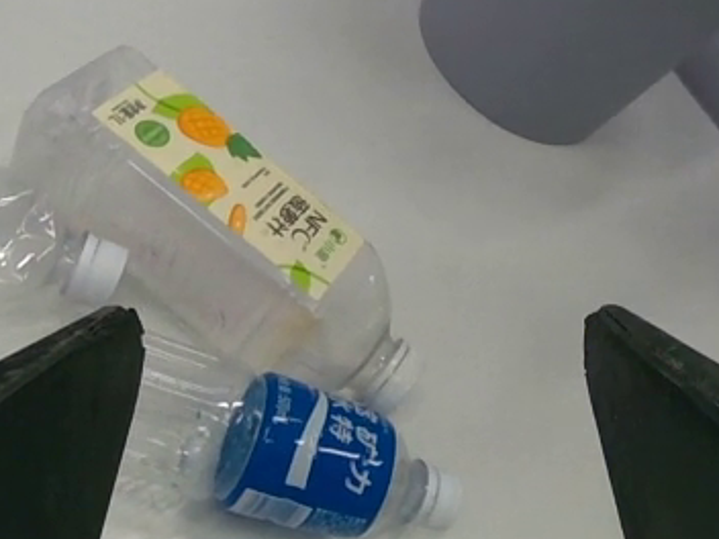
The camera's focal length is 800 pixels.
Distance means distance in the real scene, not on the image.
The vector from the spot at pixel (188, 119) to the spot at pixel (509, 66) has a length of 28.5 cm.
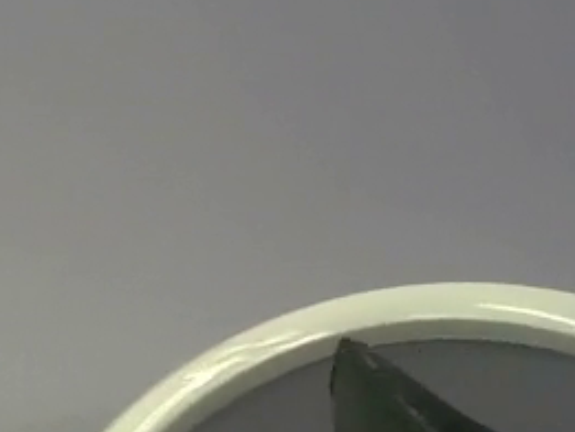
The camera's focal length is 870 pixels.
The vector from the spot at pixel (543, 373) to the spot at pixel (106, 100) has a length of 30.1 cm.
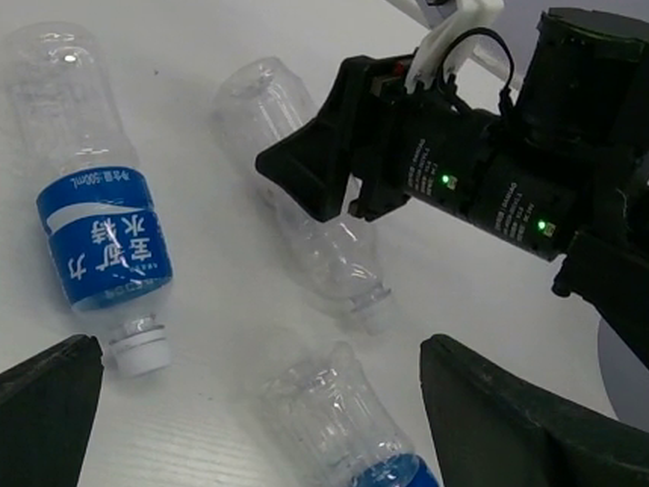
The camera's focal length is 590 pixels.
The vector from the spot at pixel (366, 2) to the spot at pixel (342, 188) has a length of 32.6 cm.
